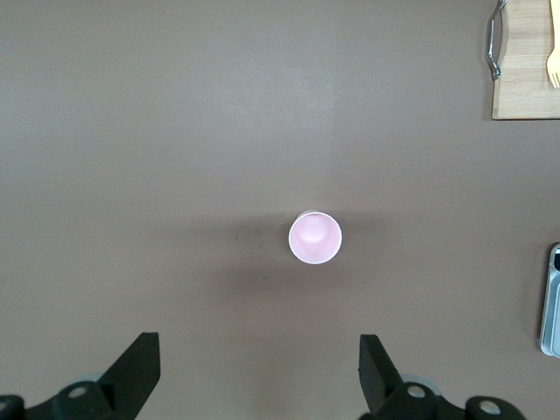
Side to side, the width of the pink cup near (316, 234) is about 84mm.
